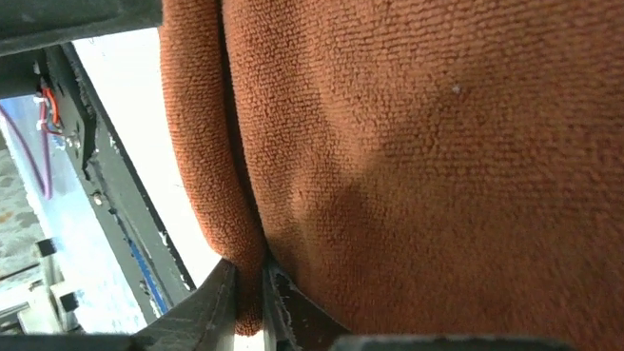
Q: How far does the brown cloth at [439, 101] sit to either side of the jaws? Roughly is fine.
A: Estimate: 4 centimeters to the right.
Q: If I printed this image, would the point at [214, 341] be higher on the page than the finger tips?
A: No.
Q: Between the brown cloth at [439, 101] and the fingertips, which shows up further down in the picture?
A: In the picture, the fingertips appear further down.
